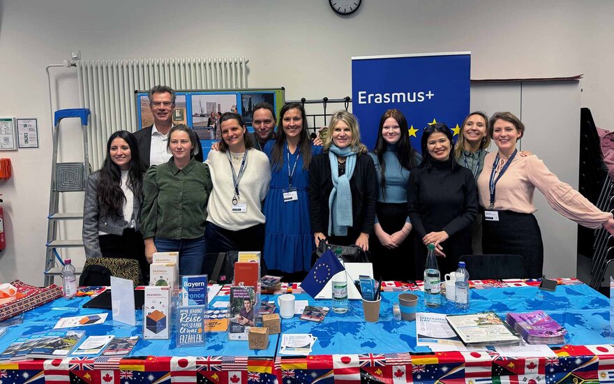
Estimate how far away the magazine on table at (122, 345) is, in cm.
149.8
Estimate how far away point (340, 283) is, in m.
1.762
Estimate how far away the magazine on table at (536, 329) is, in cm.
151.2
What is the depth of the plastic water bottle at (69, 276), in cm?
199.5
